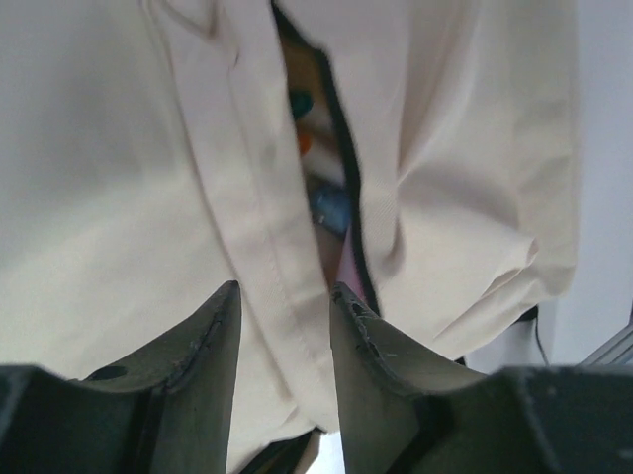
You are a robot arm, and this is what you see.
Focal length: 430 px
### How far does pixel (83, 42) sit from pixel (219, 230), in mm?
84 millimetres.

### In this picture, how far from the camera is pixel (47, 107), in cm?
13.6 centimetres.

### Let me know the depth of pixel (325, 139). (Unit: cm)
18.8 centimetres.

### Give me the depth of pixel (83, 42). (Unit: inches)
5.4 inches.

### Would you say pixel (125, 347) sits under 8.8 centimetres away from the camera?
No.

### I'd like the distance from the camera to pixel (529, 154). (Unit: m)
0.281 metres.

